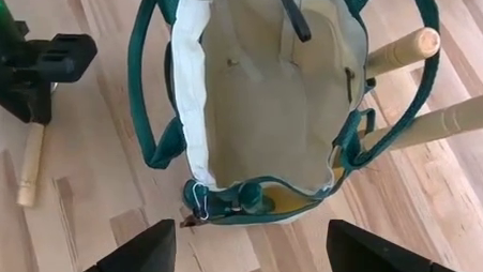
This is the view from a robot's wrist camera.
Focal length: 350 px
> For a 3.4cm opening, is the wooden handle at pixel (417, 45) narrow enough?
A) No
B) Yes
B)
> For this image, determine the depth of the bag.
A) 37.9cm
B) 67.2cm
A)
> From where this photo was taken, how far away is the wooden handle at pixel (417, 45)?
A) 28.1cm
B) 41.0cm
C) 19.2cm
C)
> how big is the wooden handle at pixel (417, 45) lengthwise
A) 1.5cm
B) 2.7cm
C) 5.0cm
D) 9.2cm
C)
